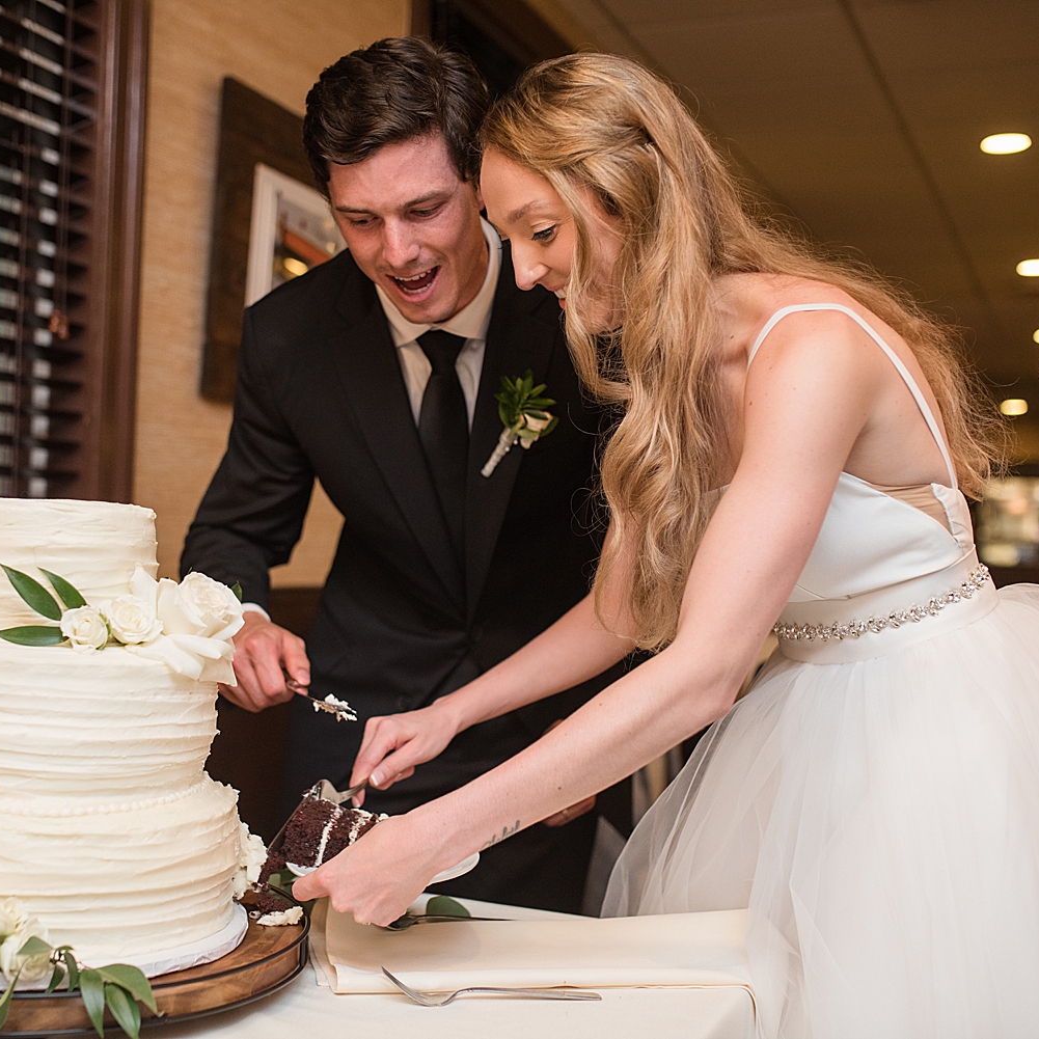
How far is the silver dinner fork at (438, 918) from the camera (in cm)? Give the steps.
Edge pixels: (388, 931), (507, 918)
Real size ≈ 13.2 cm
Apparent size = √((507 − 388)² + (931 − 918)²) = 120 px
Focal length ≈ 1250 px
Depth = focal length × real size / apparent size = 1250 × 13.2 / 120 = 137.5 cm
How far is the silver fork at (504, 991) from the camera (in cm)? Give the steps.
Edge pixels: (381, 972), (601, 997)
Real size ≈ 20.9 cm
Apparent size = √((601 − 381)² + (997 − 972)²) = 221 px
Depth = focal length × real size / apparent size = 1250 × 20.9 / 221 = 118.2 cm
